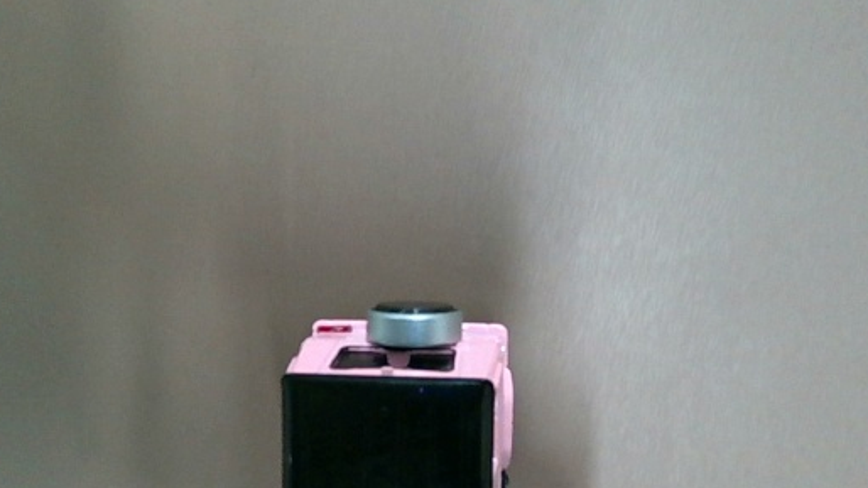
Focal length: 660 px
What's your best estimate of how long the round silver disc is, in centimeters?
Answer:
Approx. 1.9 cm
Tell me the distance from the camera to the pink jeep toy. (in centimeters)
Answer:
Approx. 12.0 cm
